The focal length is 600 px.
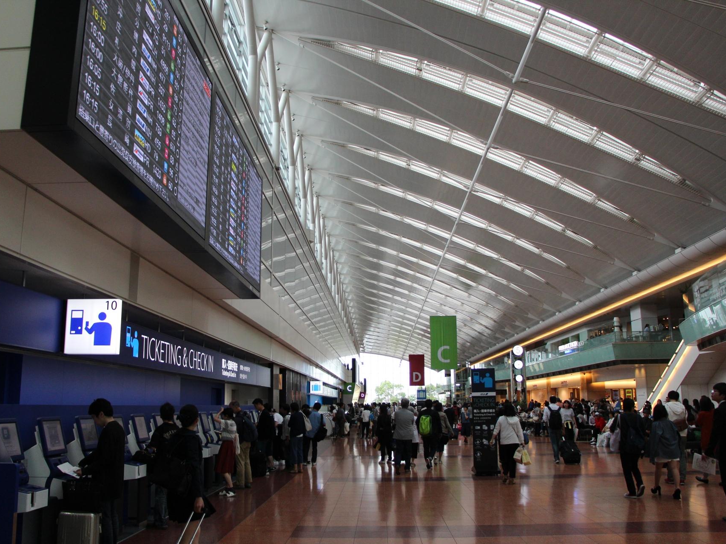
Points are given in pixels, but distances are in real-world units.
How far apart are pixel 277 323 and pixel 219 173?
9.45 metres

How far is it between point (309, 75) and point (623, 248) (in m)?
15.4

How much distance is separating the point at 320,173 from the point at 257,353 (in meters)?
13.8

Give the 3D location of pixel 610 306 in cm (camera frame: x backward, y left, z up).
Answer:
(-3366, -1371, -190)

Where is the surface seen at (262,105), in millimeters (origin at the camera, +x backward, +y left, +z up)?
(-18242, 3069, 5097)

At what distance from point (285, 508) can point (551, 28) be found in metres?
12.1

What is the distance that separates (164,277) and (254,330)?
682 cm

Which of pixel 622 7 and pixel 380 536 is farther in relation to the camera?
pixel 622 7

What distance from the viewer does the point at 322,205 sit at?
33.0m

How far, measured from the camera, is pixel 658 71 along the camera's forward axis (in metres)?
14.7

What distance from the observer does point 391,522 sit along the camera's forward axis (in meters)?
7.42

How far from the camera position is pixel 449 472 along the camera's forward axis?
12964 mm

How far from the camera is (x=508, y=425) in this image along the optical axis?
1072 centimetres

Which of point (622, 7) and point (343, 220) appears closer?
point (622, 7)

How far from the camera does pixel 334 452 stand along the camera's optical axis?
19.3 m

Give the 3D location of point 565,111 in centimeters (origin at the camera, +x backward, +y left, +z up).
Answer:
(-1614, -539, 427)

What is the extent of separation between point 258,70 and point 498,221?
562 inches

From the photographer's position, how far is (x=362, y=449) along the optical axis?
20.8 m

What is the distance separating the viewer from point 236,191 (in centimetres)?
893

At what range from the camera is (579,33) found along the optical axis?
1434 cm

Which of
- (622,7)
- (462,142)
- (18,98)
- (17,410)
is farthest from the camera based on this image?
(462,142)

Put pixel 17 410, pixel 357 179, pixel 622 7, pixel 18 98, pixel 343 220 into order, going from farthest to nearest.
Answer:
pixel 343 220 → pixel 357 179 → pixel 622 7 → pixel 17 410 → pixel 18 98
